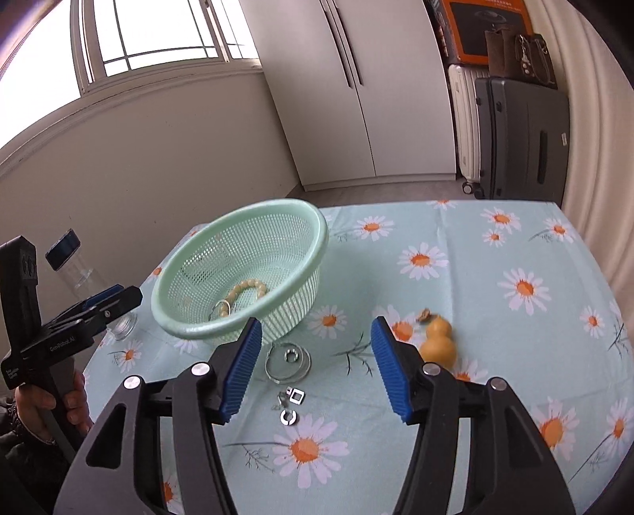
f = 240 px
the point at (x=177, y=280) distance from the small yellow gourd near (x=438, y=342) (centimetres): 29.1
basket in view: 1
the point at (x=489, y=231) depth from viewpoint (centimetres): 26.4
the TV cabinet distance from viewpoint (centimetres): no TV cabinet in this image
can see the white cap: 0
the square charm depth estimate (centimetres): 18.8
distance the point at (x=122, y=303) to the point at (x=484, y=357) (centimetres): 30.4
